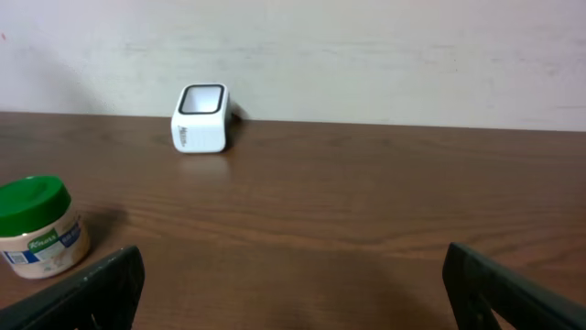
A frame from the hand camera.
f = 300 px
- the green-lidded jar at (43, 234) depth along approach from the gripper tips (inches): 5.7
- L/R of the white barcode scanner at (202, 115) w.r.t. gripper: left
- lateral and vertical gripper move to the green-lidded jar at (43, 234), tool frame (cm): left by 22.7; down by 10.0
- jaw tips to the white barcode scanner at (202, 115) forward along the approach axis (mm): 397
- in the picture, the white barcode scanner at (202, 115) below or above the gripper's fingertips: above
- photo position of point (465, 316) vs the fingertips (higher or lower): lower
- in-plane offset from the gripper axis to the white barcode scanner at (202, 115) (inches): left by 5.7; down by 2.2
